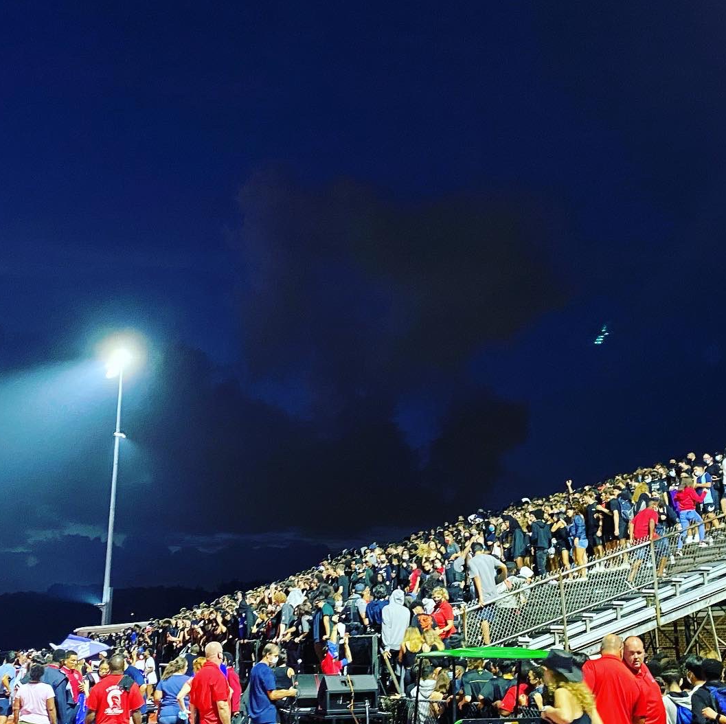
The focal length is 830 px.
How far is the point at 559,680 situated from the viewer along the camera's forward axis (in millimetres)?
6273

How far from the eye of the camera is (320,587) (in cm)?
2253

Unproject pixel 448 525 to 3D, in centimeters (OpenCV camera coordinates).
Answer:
(371, 714, 3586)

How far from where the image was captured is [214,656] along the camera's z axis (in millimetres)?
10090

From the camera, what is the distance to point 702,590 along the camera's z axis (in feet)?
49.8

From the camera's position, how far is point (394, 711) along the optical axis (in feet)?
36.8

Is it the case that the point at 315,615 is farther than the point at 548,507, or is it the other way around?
the point at 548,507

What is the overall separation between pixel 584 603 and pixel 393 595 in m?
3.59

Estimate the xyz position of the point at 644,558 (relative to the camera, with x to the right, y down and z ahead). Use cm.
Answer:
(542, 381, 1601)

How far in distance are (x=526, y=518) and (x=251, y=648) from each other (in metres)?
8.09

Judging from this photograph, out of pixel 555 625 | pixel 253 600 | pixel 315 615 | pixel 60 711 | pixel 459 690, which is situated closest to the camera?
pixel 459 690

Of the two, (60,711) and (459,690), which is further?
(60,711)

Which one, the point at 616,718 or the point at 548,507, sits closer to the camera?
the point at 616,718

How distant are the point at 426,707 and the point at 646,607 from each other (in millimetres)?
7449

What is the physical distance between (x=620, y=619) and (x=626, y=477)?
678 inches

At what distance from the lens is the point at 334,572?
26.7m

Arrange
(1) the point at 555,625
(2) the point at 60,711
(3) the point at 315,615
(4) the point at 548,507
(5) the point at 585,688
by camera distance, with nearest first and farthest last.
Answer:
(5) the point at 585,688 → (2) the point at 60,711 → (1) the point at 555,625 → (3) the point at 315,615 → (4) the point at 548,507

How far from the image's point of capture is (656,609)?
14760 mm

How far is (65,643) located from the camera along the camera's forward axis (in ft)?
70.8

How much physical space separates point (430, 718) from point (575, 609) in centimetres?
671

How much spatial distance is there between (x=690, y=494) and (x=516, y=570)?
4.36 meters

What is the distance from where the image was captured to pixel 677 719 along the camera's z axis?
26.7 ft

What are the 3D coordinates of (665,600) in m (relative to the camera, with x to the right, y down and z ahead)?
(5.54, 4.38, 15.24)
